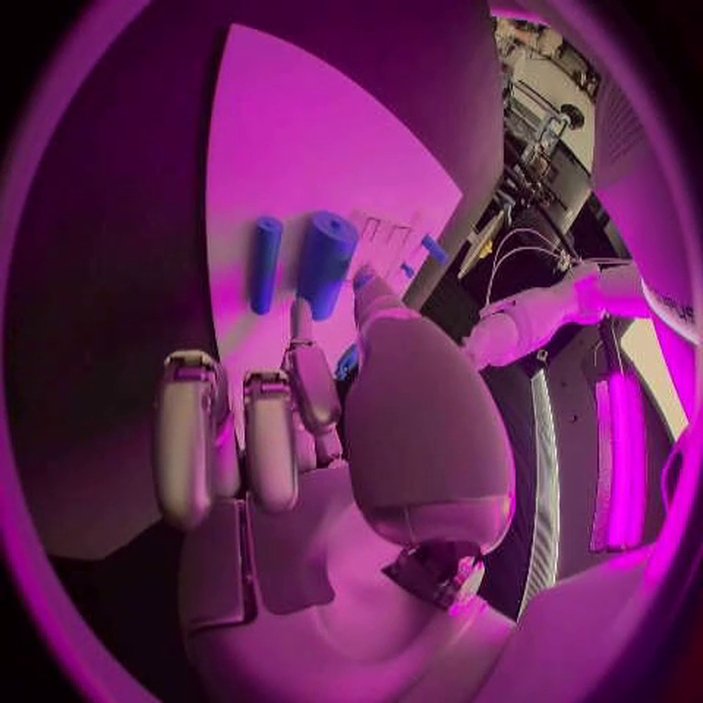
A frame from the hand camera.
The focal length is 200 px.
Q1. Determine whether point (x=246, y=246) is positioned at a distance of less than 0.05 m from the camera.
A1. No.

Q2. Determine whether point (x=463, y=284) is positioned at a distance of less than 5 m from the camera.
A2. Yes.

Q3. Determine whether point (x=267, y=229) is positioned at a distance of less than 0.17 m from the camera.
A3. Yes.

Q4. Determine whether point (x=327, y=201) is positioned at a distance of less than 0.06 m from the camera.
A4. No.

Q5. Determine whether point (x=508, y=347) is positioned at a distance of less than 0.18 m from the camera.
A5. No.

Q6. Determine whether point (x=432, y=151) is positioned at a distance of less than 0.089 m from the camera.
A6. No.

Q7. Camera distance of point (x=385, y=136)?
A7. Around 0.110 m.

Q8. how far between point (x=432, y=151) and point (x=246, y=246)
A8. Around 0.195 m.

